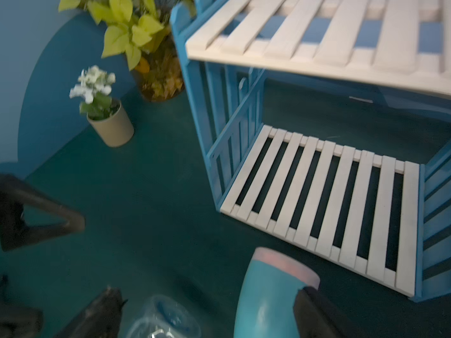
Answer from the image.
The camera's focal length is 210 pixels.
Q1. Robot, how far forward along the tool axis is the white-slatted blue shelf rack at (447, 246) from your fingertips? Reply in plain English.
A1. In the gripper's forward direction, the gap from the tips to the white-slatted blue shelf rack at (447, 246) measures 0.134 m.

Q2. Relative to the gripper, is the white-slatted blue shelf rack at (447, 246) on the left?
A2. No

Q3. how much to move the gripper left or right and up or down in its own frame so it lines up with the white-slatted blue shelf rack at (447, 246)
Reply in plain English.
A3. To center the white-slatted blue shelf rack at (447, 246) on the tool axis, the gripper moves 0.286 m right and 0.090 m down.

